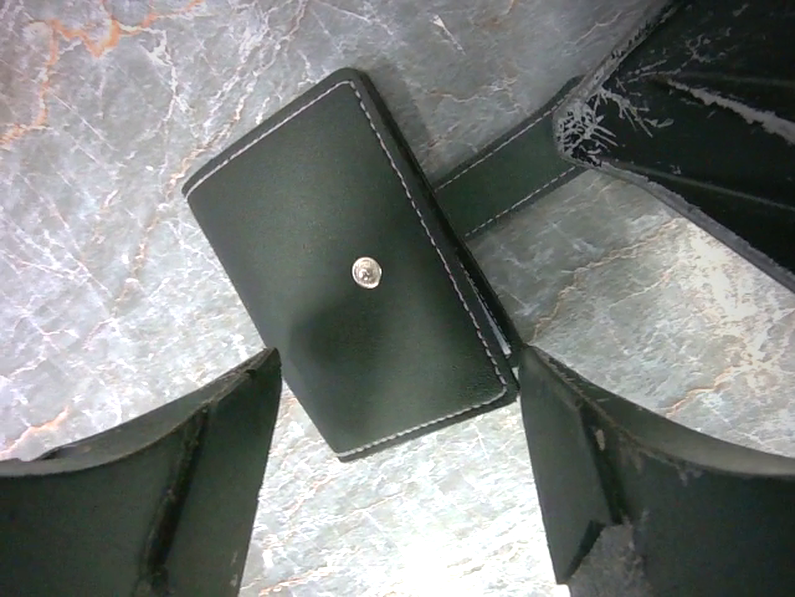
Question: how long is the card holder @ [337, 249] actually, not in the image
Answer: 10.4 centimeters.

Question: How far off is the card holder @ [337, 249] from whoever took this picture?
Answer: 14.4 centimeters.

